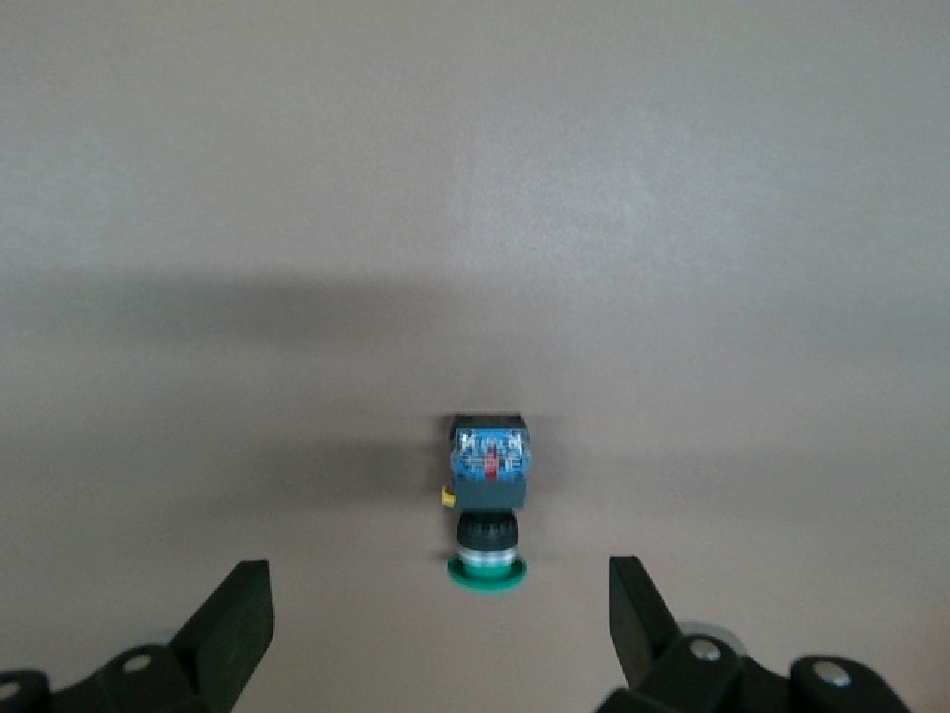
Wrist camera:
Prompt: The button seen at (489, 505), left or right of the fingertips, and how much (cm)?
Response: 1.6 centimeters to the right

Prompt: From the tips of the fingers, how far forward along the approach axis is the button seen at (489, 505)?
A) 8.3 centimeters
B) 4.8 centimeters
Response: A

